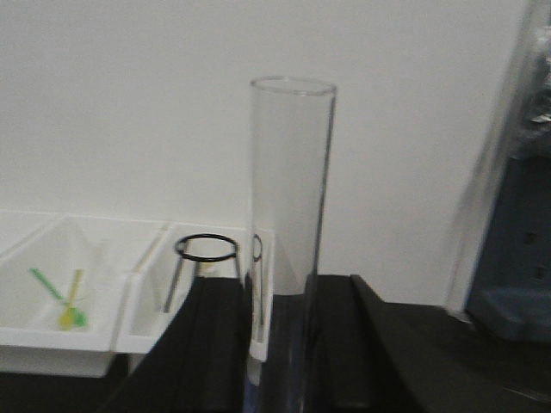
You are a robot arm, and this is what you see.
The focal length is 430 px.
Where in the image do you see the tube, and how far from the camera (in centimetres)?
(289, 190), 9.8 centimeters
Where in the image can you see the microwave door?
I can't tell, because I don't see any microwave door.
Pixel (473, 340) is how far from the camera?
62.9 centimeters
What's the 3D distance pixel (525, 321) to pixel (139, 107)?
62.2 centimeters
